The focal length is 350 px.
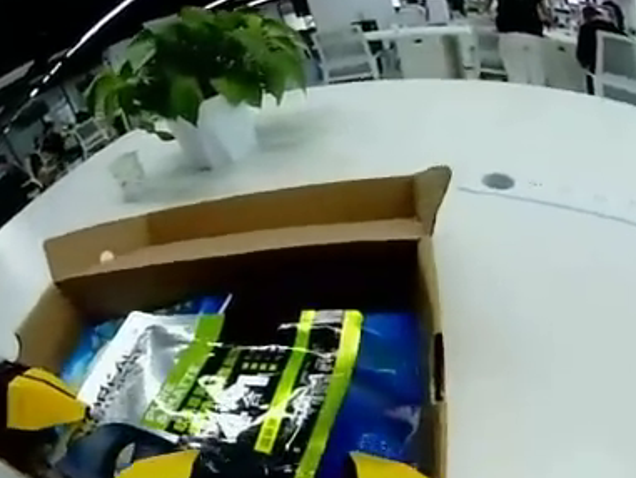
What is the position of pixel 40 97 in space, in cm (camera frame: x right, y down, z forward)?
(-437.9, -258.2, 417.7)

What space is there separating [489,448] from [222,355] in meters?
0.155

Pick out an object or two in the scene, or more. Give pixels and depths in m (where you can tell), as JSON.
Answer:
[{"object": "white table", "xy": [588, 313]}, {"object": "open shoe box", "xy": [271, 221], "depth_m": 0.352}, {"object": "potted plant", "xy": [196, 71], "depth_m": 0.469}, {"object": "blue wipes pack", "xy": [388, 371], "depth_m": 0.147}, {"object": "soft pouch", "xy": [251, 422], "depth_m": 0.125}]

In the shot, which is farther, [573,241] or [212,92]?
[212,92]

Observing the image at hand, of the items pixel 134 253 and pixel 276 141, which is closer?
pixel 134 253

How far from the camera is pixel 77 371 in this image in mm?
220

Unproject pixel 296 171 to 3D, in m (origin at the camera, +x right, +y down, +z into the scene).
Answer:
(-0.030, -0.098, 0.504)

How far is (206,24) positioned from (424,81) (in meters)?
0.617

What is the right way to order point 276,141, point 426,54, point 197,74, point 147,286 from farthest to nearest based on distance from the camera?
1. point 426,54
2. point 276,141
3. point 197,74
4. point 147,286

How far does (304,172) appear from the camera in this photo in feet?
1.620

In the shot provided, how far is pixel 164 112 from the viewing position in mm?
502

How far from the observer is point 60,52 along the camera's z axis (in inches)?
162.57

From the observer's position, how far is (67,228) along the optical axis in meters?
0.630

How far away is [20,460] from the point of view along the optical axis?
0.144m

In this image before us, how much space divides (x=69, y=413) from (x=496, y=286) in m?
0.301

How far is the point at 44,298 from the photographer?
0.224 metres

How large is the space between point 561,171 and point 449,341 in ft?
1.021

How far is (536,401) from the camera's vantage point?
16.7 centimetres
